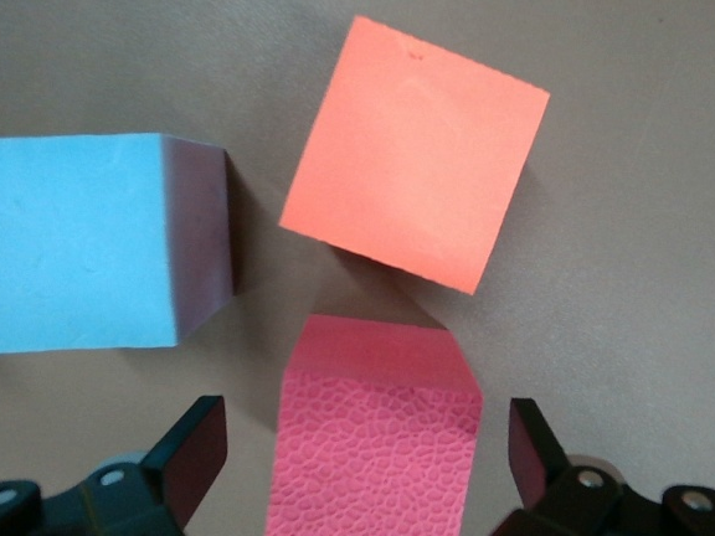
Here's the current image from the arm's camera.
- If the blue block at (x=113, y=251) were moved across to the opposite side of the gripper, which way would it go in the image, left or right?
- Right
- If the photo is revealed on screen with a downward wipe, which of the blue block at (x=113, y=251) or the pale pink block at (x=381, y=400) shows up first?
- The blue block
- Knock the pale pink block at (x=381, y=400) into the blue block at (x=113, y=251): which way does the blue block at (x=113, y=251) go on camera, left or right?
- Left
